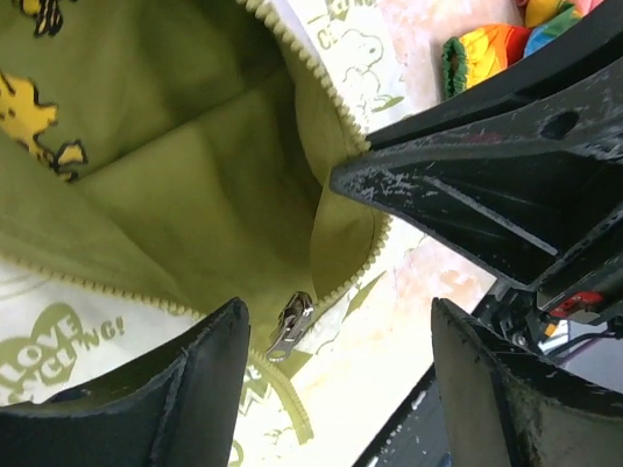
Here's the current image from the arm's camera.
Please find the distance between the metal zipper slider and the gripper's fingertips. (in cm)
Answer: about 3.8 centimetres
